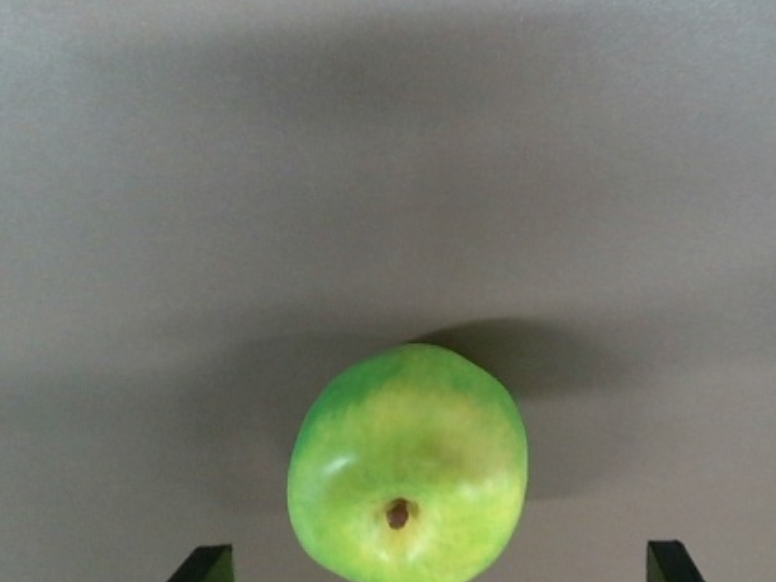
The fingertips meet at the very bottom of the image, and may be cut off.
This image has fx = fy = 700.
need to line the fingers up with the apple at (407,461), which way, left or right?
Relative to the gripper, the apple at (407,461) is on the left.

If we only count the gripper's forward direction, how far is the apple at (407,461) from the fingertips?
In the gripper's forward direction, the gap from the tips to the apple at (407,461) measures 0.048 metres.

